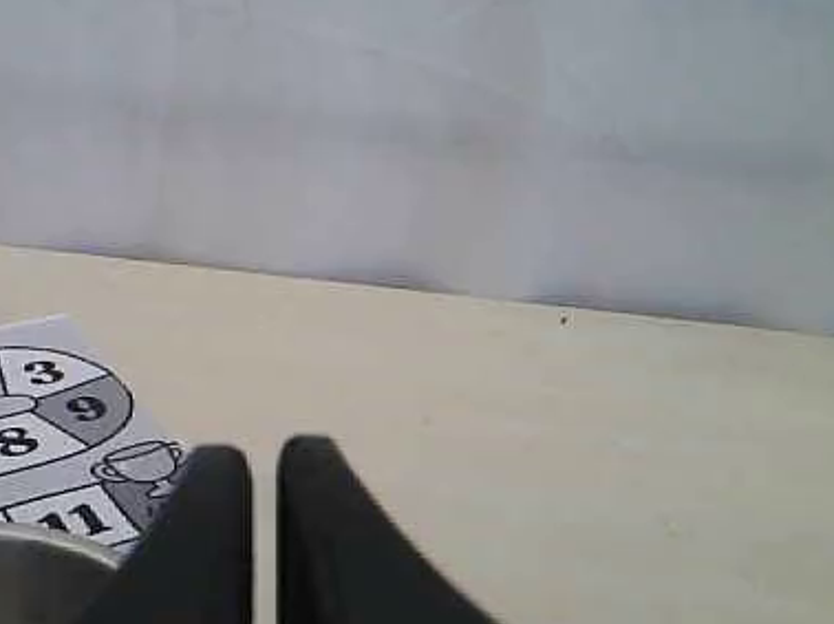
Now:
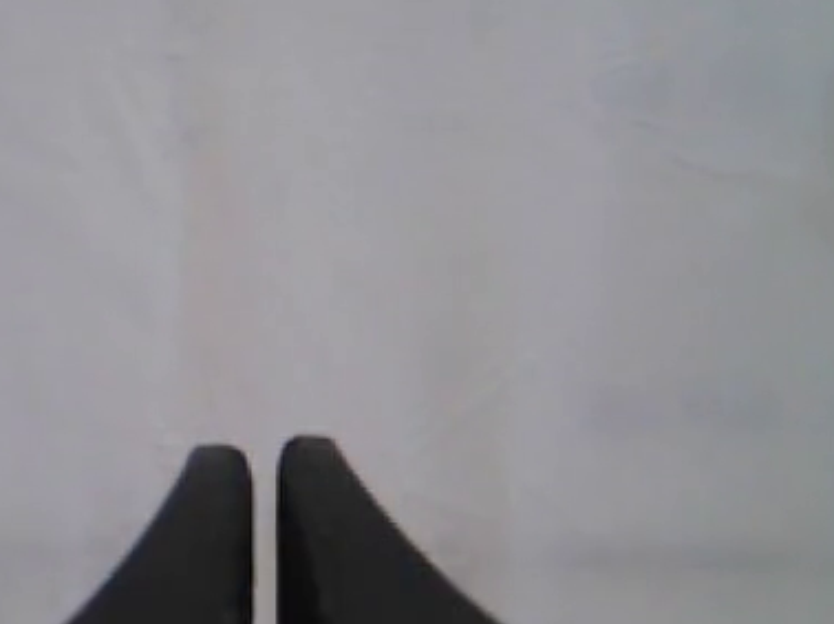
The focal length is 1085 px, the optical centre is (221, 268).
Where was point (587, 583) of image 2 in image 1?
[606, 172]
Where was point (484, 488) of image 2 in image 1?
[519, 65]
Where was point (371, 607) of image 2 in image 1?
on the gripper
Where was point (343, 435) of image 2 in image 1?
out of view
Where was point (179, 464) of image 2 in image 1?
[197, 11]
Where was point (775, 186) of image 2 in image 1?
out of view
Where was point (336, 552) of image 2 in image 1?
on the gripper
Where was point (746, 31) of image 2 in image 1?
out of view
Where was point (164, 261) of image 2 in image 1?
out of view
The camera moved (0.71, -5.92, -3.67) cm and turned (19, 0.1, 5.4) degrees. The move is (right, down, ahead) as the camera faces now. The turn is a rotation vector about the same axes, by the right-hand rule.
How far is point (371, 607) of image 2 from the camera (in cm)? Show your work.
In image 1: it moves with the camera, so can't triangulate
Depth by eye ≈ 8.0 cm
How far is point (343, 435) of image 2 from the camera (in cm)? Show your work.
In image 1: out of view, so can't triangulate
Depth by eye ≈ 70.2 cm
